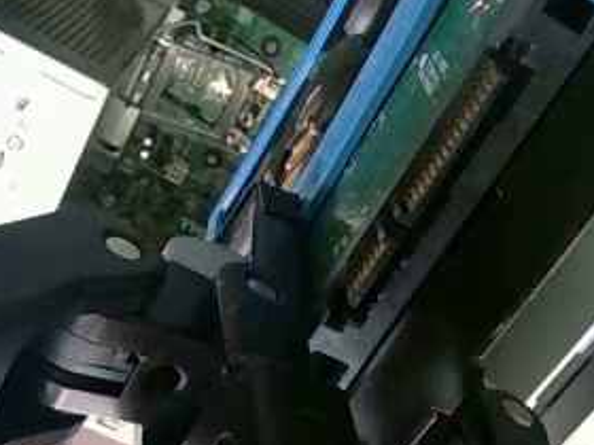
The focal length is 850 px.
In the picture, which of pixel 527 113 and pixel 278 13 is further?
pixel 278 13

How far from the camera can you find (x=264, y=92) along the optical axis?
48.5 cm

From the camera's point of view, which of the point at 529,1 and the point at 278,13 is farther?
the point at 278,13

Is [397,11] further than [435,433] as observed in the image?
Yes

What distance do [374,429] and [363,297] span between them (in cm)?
2.2

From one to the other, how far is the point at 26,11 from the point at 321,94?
0.227 metres

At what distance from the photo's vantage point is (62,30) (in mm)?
372

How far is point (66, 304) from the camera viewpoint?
0.098 meters

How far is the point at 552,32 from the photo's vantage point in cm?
11.5

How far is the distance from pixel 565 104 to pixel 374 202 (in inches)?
1.23

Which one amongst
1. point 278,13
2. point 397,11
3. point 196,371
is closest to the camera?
point 196,371

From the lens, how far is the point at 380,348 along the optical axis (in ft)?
0.430

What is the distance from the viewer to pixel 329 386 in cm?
9.7

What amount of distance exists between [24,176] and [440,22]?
26.0 cm

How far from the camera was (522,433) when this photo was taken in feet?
0.392

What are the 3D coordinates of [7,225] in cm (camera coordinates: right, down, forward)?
(-3.5, 0.1, 10.2)

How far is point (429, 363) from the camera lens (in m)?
0.130

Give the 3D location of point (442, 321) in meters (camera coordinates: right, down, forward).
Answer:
(0.022, 0.015, 0.128)

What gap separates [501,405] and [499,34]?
0.053m

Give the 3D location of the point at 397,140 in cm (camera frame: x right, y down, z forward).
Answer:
(1.6, -1.3, 13.6)

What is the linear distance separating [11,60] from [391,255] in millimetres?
259

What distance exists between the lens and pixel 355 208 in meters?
0.139

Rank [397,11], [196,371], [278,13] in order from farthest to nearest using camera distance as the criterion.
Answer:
[278,13] > [397,11] > [196,371]
